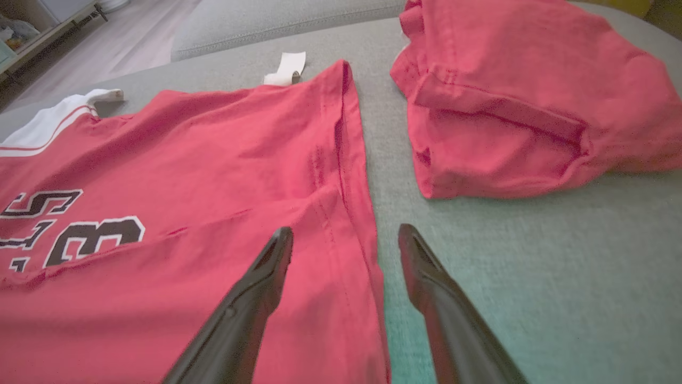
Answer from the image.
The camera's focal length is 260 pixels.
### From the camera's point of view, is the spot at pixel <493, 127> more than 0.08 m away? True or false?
true

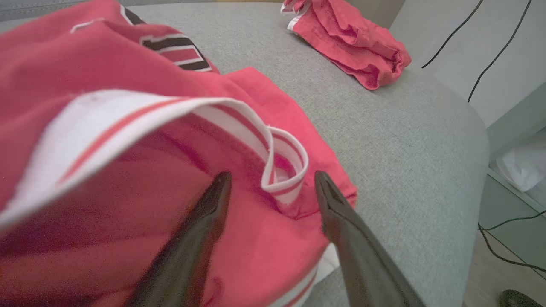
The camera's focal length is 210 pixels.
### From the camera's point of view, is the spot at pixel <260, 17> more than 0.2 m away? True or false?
true

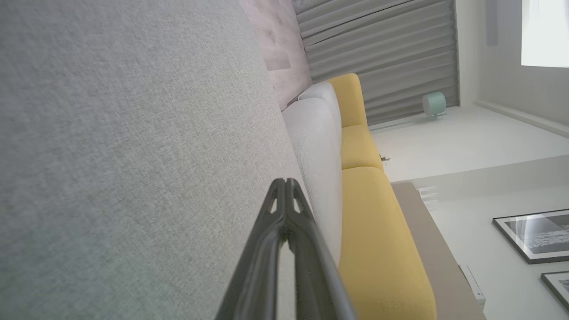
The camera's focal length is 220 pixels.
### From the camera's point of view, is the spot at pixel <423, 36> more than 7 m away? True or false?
false

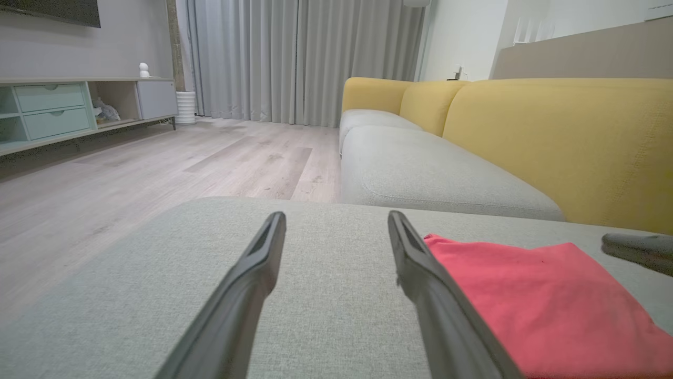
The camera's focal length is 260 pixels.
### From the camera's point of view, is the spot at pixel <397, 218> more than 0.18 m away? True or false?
false

